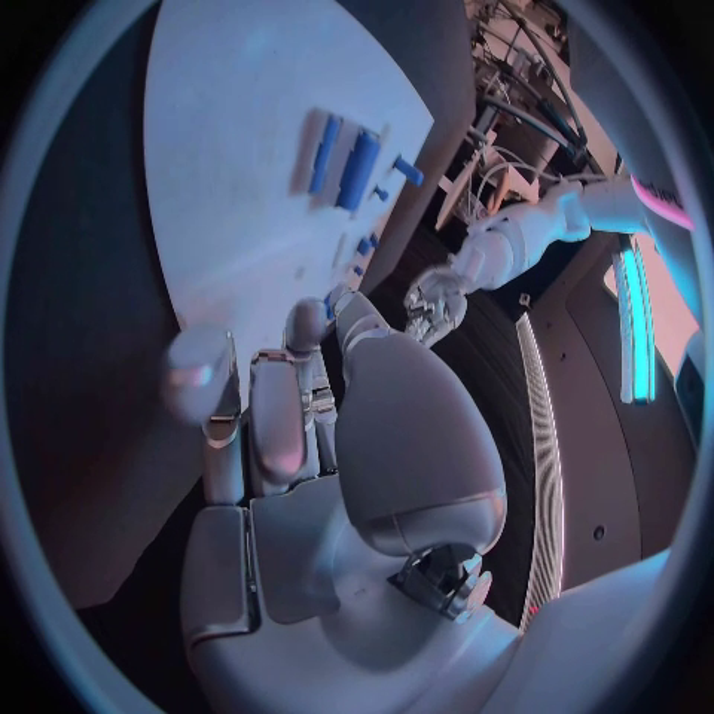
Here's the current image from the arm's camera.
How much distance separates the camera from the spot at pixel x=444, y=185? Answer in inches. 46.0 in
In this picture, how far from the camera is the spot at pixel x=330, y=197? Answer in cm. 15.5 cm
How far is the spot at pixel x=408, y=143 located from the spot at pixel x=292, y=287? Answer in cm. 23.6 cm
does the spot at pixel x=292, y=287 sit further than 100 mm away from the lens yes
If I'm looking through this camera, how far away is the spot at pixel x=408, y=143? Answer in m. 0.220 m
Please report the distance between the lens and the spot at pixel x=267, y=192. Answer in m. 0.116 m
